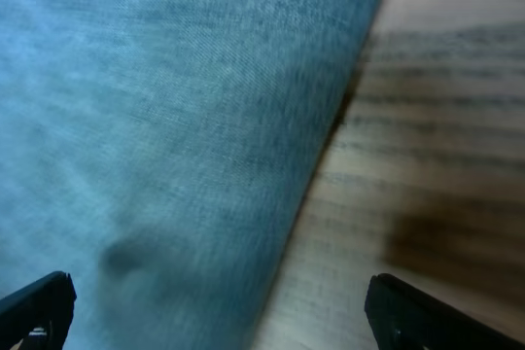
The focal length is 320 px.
I'd like to know the vertical offset, gripper frame, from my fingers' line to the grey garment @ (122,120). Give it in centimeters.
up by 3.3 cm

